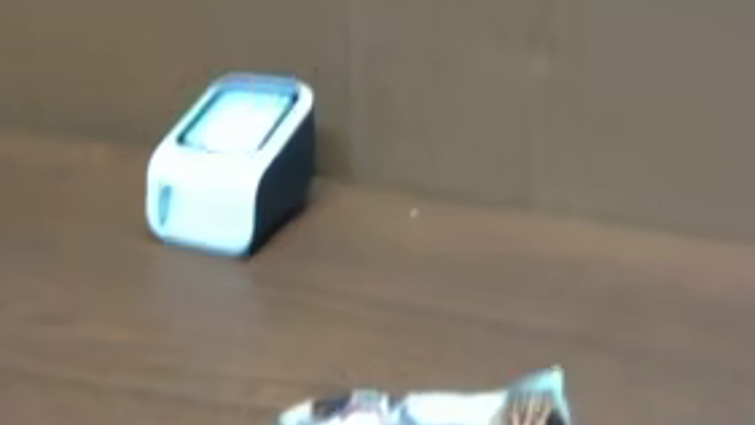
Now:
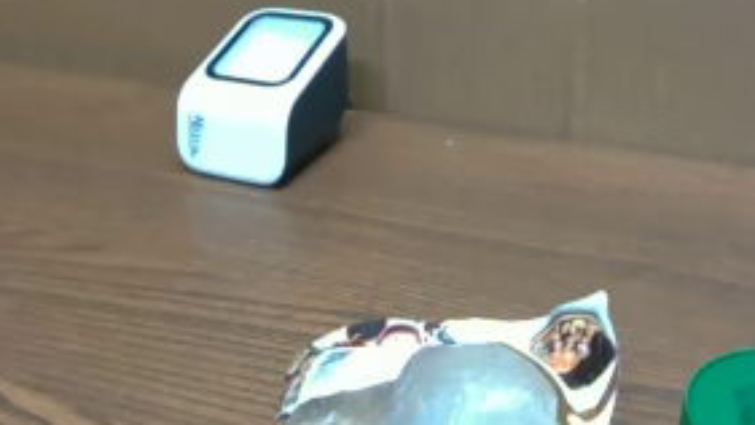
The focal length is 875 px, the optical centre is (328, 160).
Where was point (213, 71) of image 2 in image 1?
[183, 140]
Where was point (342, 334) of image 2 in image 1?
[307, 411]
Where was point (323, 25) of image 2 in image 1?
[291, 95]
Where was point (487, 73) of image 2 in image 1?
[449, 144]
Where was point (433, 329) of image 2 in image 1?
[396, 406]
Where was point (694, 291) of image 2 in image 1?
[647, 364]
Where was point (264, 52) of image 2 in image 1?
[233, 122]
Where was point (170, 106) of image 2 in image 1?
[140, 175]
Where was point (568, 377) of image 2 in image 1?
out of view
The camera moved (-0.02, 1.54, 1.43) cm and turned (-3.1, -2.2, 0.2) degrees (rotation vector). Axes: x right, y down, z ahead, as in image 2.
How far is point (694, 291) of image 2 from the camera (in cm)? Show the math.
Match in image 1: (647, 364)
Lens distortion: small
Corrected for the turn = (647, 364) rotated by (3.1, 2.2, -0.2) degrees = (682, 316)
Parallax in y = 316 - 291 = 25 px
Pixels from centre = 316 - 160 = 156 px
Depth = (focal length × move down - pixels from centre × move ahead) / parallax = (875 × 1.54 - 156 × 1.43) / 25 = (1347.5 - 223.08) / 25 = 1124.42 / 25 = 45.0 cm
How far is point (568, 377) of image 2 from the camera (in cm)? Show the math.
Match in image 1: out of view, so can't triangulate
Estimated depth ≈ 31.5 cm
